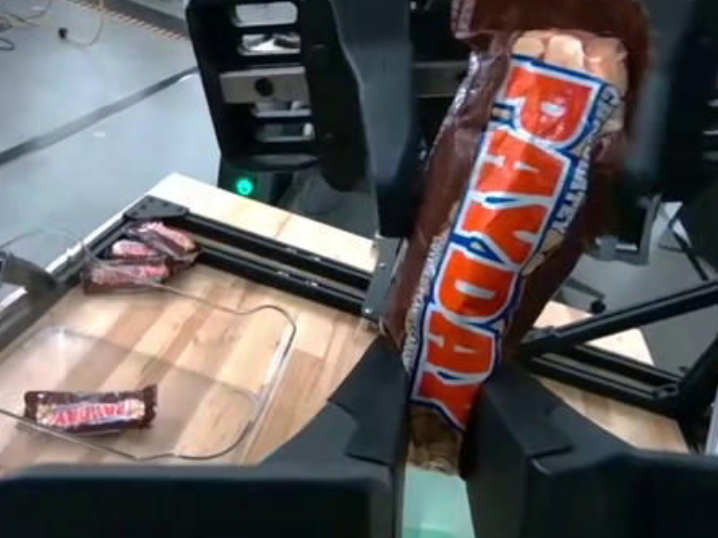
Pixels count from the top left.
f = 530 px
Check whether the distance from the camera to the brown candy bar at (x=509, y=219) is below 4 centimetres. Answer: No
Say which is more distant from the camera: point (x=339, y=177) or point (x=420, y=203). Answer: Point (x=339, y=177)
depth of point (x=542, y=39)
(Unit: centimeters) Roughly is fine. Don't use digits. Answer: Eight centimetres
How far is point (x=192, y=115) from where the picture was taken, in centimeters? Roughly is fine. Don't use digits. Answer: Three hundred sixteen centimetres
